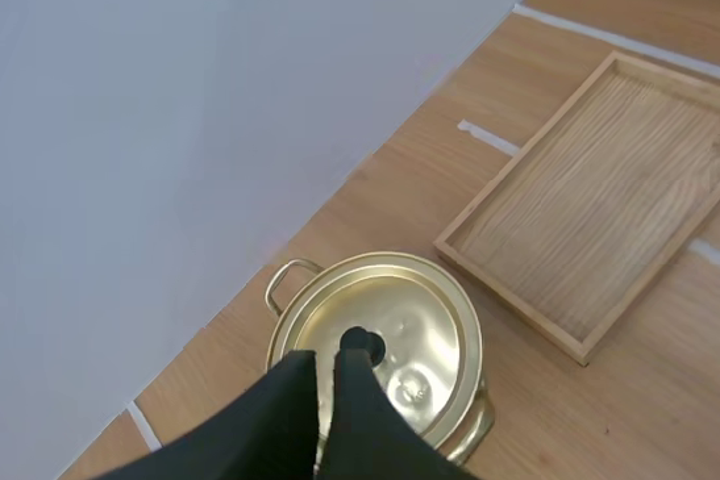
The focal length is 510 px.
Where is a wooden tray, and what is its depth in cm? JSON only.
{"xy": [616, 191], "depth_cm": 43.6}
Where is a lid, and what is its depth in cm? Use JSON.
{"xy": [406, 329], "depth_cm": 37.3}
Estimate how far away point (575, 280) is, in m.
0.411
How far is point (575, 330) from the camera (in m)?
0.393
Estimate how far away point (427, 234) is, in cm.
49.2
